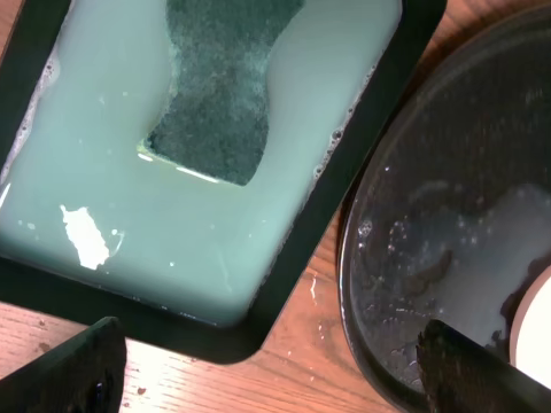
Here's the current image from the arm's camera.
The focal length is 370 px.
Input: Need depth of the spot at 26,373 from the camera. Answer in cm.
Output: 6.3 cm
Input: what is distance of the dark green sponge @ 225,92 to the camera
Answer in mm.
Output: 226 mm
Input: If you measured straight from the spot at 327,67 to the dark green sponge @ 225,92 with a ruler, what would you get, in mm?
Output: 67 mm
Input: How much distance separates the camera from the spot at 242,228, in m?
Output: 0.255 m
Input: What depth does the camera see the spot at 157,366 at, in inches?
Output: 10.8 in
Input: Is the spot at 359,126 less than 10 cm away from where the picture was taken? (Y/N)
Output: N
